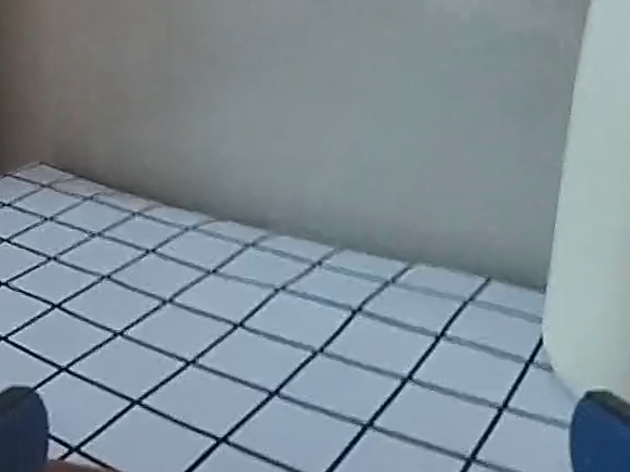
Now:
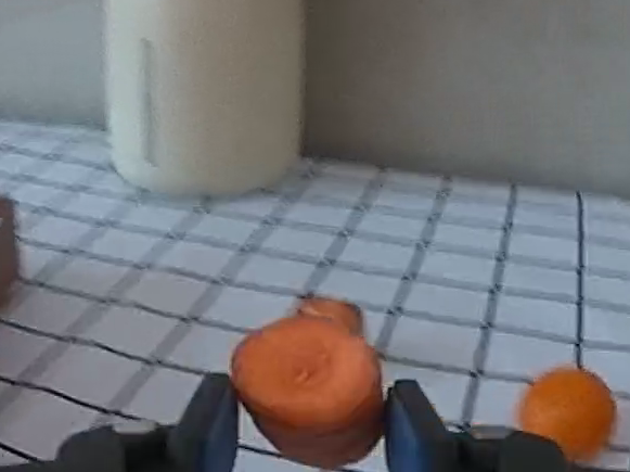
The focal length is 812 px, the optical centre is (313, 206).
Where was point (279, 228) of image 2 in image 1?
out of view
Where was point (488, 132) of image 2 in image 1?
out of view
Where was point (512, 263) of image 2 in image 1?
out of view
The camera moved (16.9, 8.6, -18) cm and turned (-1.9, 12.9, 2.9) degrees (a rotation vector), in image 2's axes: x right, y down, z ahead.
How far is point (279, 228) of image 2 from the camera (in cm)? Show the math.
In image 1: out of view, so can't triangulate
Depth by eye ≈ 49.2 cm
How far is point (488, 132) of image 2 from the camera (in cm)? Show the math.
In image 1: out of view, so can't triangulate
Depth by eye ≈ 57.2 cm
